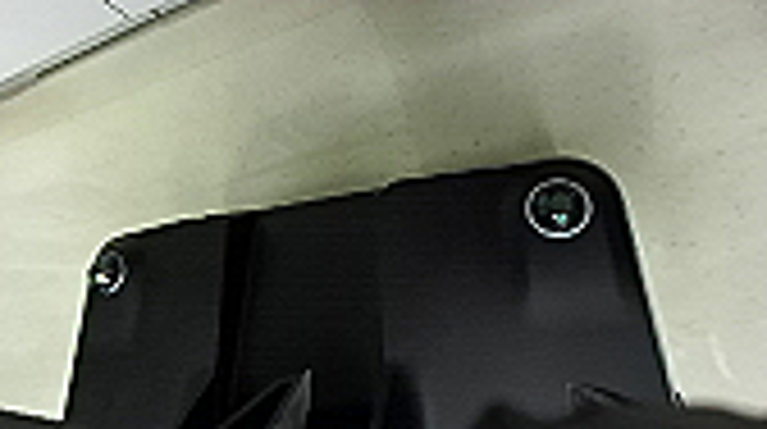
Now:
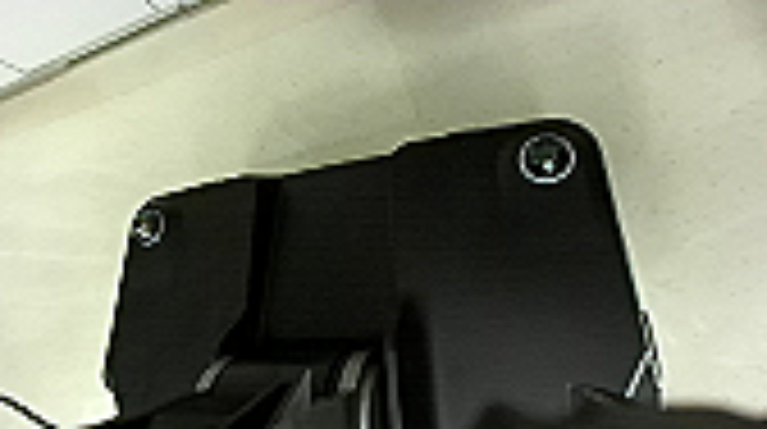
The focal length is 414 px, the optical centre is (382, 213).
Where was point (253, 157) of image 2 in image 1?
[234, 176]
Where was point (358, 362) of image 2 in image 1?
out of view
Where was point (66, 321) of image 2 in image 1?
[39, 352]
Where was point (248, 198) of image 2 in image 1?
[217, 242]
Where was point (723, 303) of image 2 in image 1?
[752, 348]
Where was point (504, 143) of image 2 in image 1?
[510, 187]
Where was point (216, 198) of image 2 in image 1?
[182, 241]
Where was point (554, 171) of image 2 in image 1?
[568, 225]
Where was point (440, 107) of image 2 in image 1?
[435, 123]
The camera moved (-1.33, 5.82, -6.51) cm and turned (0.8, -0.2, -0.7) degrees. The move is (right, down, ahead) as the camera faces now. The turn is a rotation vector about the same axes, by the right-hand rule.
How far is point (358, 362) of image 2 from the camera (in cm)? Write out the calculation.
In image 1: out of view, so can't triangulate
Depth ≈ 36.3 cm
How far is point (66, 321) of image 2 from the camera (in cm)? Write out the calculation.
In image 1: (39, 352)
Lens distortion: small
Corrected for the turn = (39, 352) rotated by (-0.8, 0.2, 0.7) degrees = (38, 354)
Shift in y = 354 - 321 = 33 px
Pixels from centre = 354 - 213 = 141 px
Depth = (focal length × move down - pixels from centre × move ahead) / shift = (414 × 5.82 - 141 × (-6.51)) / 33 = (2409.48 - (-917.91)) / 33 = 3327.39 / 33 = 100.8 cm
